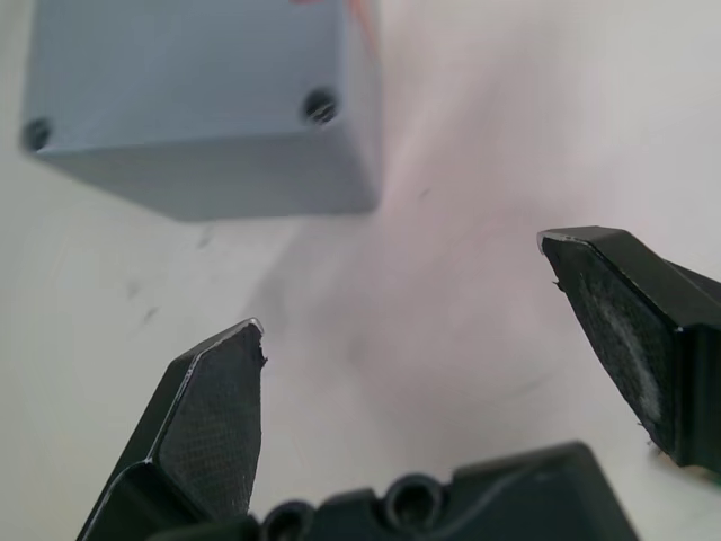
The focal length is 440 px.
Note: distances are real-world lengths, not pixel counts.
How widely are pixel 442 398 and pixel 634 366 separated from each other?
0.170 ft

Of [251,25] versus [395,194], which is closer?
[251,25]

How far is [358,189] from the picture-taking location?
114 millimetres

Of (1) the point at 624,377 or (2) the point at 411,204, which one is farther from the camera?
(2) the point at 411,204

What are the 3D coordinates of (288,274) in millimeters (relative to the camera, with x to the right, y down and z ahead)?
(-21, 2, 124)

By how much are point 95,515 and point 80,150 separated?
0.067 meters

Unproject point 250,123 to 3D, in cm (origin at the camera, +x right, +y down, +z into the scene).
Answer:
(-2.2, -2.8, 8.5)

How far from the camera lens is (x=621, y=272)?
7.1cm

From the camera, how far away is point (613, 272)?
0.240 ft

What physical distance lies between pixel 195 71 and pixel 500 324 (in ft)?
0.306

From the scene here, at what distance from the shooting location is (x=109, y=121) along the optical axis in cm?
8.8

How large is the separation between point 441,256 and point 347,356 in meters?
0.037

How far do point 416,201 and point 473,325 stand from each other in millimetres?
38

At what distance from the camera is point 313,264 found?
0.406ft

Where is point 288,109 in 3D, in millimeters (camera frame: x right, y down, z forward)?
(-14, -31, 84)

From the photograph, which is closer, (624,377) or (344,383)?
(624,377)

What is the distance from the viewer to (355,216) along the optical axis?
0.125 m

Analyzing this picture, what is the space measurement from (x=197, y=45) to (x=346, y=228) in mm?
58

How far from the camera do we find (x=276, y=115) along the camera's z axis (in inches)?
3.32

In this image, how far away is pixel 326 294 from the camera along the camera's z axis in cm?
12.2

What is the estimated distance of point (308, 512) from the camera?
57 millimetres
